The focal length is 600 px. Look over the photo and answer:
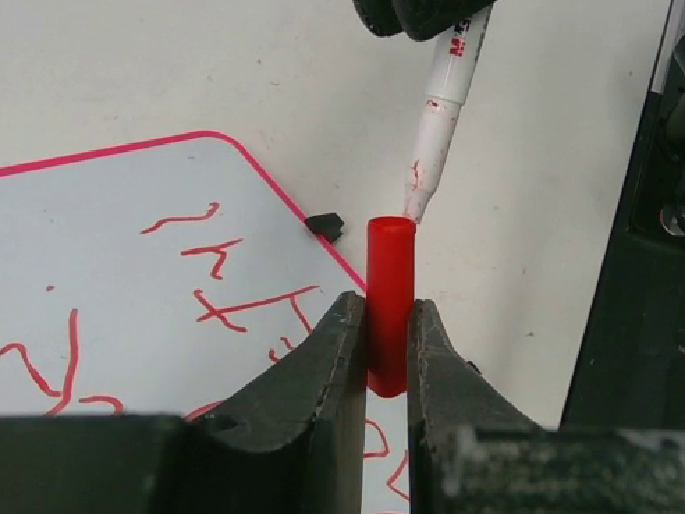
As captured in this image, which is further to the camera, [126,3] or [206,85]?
[126,3]

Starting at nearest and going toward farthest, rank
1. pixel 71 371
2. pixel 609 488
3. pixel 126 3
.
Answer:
pixel 609 488
pixel 71 371
pixel 126 3

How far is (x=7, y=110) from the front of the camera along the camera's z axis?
54.2 cm

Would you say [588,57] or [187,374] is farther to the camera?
[588,57]

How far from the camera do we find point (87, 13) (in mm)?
579

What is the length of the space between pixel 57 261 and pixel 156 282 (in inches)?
2.06

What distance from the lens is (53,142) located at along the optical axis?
526 mm

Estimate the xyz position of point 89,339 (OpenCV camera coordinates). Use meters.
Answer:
(-0.129, 0.042, 0.328)

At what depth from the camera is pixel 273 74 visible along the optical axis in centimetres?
53.8

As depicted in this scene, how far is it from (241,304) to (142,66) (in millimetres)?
284

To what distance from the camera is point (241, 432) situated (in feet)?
0.232

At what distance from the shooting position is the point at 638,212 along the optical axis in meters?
0.463

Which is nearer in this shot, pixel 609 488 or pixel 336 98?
pixel 609 488

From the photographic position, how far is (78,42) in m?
0.565

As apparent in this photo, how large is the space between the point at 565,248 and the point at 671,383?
0.126 metres

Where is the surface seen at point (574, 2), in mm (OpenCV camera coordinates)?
(224, -246, 552)

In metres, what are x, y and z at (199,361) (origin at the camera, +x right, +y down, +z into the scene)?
(-0.077, 0.057, 0.344)

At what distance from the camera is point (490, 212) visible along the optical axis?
47.7 centimetres

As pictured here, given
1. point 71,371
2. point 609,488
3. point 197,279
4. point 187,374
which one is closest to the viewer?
point 609,488

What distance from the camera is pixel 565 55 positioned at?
0.530 metres

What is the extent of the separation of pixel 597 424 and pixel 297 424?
0.395m

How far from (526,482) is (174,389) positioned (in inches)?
12.49

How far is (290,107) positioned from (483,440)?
1.680 feet
